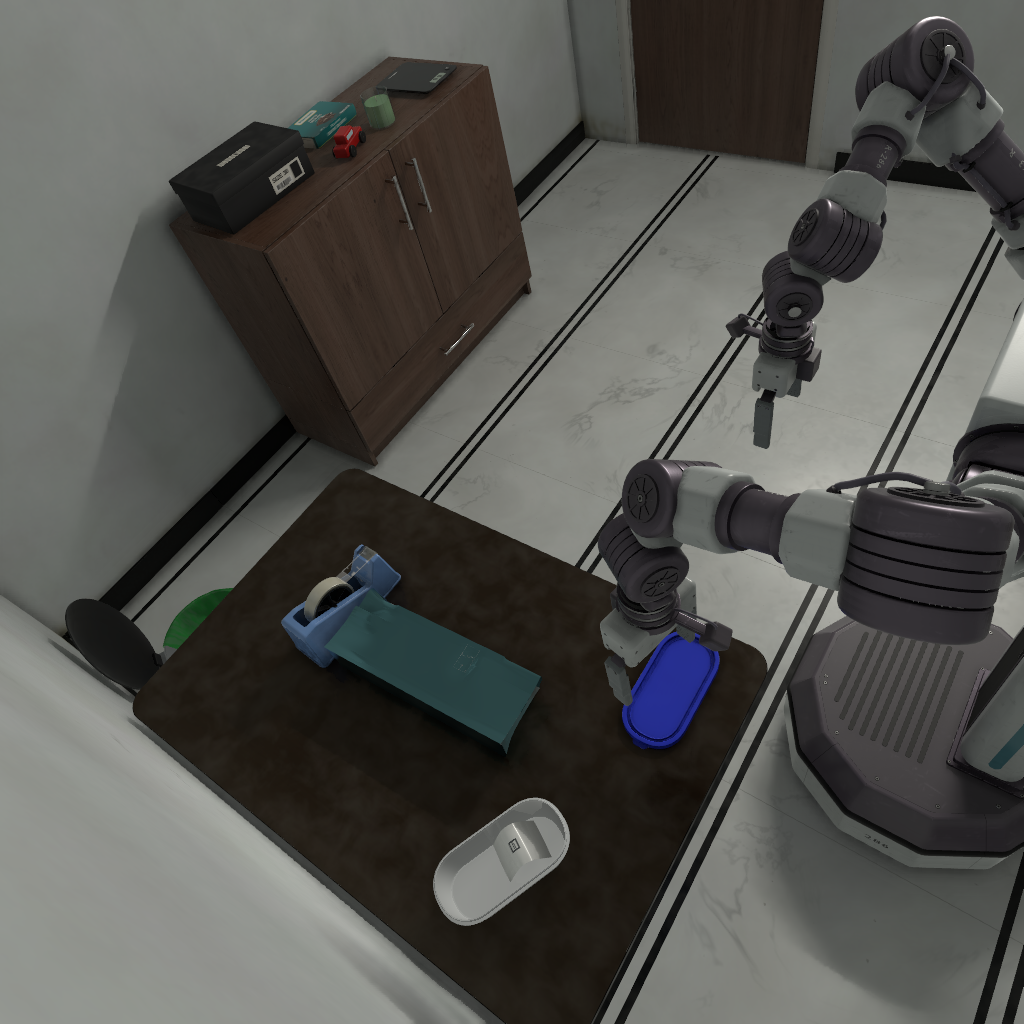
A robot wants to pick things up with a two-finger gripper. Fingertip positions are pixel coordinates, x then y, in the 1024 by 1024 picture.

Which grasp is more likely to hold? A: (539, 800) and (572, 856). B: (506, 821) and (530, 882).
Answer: B

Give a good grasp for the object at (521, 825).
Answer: [[495, 831], [545, 867]]

